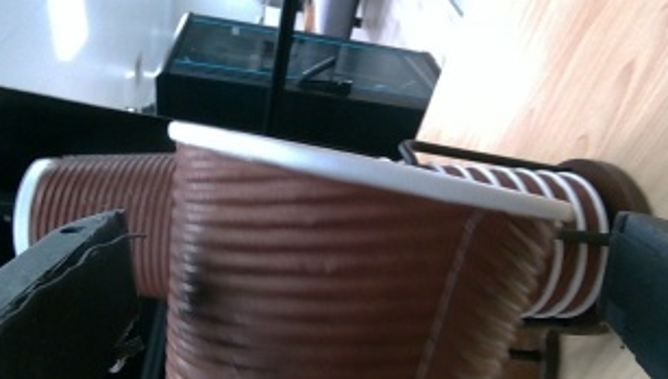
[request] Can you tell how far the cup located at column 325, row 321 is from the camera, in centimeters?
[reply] 8.1 cm
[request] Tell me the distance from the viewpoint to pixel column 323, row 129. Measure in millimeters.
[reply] 1552 mm
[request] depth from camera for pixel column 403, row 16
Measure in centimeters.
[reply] 277.7 cm
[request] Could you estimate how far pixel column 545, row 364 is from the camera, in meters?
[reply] 0.303 m
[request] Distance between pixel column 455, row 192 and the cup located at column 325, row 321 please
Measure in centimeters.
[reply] 3.1 cm
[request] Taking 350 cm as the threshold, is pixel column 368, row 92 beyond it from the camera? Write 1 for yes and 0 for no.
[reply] 0
